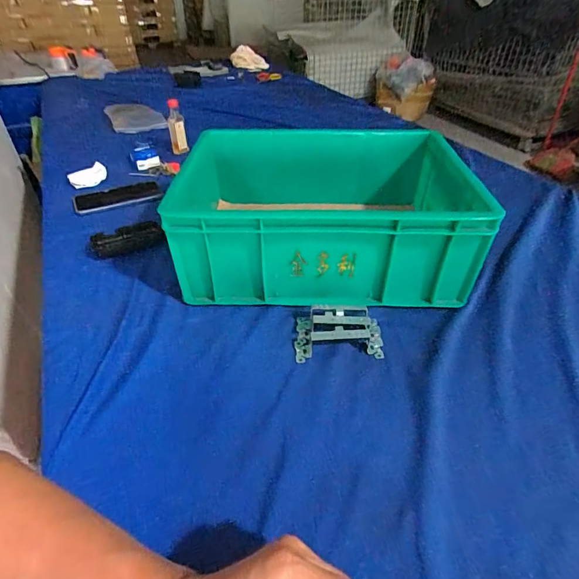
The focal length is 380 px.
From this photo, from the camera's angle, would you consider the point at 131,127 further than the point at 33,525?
Yes

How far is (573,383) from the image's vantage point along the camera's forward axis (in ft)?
1.382

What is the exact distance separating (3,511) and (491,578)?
14.08 inches

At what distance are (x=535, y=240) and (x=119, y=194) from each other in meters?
0.779

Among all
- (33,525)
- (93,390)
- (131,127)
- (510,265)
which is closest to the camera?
(33,525)

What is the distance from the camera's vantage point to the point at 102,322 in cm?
49.4

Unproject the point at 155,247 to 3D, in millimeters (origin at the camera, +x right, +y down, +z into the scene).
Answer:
(-219, -69, 625)

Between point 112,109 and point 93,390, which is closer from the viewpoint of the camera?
point 93,390

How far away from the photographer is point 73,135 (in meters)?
1.097

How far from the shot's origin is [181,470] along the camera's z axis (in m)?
0.361

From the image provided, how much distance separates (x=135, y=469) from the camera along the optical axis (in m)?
0.359

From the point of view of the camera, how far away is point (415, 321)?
19.81 inches

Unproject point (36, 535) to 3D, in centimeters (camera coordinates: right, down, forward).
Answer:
(-17.0, 16.6, 25.7)

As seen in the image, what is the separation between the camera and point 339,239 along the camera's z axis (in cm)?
46.0

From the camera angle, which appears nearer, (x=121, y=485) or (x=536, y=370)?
(x=121, y=485)

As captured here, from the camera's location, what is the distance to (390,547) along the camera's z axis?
30.7 cm

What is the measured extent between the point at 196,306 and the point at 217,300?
3.0 cm

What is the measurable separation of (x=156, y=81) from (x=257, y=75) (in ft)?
1.441

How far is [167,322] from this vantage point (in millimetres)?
500

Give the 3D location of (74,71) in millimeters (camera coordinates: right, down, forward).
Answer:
(-887, -901, 1577)

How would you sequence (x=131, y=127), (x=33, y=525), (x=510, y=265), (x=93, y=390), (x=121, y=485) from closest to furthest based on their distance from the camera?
1. (x=33, y=525)
2. (x=121, y=485)
3. (x=93, y=390)
4. (x=510, y=265)
5. (x=131, y=127)

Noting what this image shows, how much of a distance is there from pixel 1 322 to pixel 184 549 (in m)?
0.944

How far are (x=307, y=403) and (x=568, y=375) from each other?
296 millimetres
